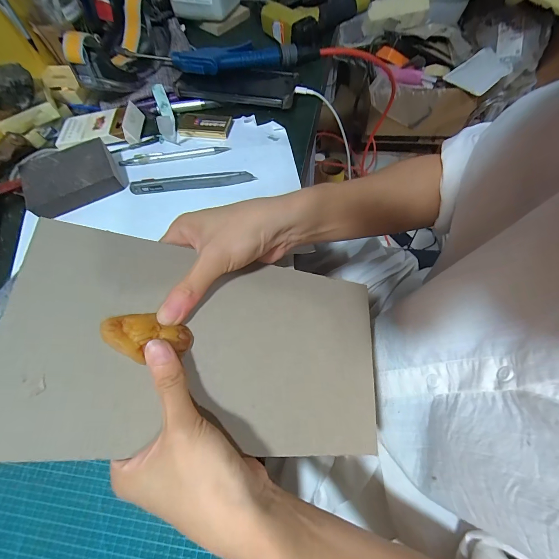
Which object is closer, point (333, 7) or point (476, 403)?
point (476, 403)

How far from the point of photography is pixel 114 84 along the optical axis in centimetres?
37.8

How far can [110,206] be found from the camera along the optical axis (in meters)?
0.35

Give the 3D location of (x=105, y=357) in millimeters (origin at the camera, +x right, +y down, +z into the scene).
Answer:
(-115, 52, 191)

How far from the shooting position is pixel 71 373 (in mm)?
182

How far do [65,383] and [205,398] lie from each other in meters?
0.09

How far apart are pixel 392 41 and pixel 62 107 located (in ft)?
3.28

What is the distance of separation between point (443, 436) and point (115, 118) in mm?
521

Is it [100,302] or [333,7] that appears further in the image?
[333,7]

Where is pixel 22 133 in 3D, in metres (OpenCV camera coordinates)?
(-0.344, -0.196, 0.387)

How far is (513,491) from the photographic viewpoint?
17.0 cm

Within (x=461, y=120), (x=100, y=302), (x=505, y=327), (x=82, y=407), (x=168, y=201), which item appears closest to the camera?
(x=82, y=407)

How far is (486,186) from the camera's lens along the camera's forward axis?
0.815 feet

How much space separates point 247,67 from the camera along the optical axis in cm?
41.2

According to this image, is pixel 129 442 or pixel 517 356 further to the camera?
pixel 517 356

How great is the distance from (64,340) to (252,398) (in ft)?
0.43

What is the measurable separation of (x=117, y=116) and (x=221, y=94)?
144 mm

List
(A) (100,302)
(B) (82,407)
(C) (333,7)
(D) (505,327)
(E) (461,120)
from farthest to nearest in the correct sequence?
(E) (461,120), (C) (333,7), (D) (505,327), (A) (100,302), (B) (82,407)

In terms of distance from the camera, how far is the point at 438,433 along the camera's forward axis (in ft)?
0.80

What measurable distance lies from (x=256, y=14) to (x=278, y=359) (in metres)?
0.58

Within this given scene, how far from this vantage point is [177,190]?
345 millimetres

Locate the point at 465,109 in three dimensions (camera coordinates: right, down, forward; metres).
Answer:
(0.668, -0.609, 1.035)

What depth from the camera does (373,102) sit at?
0.98 meters
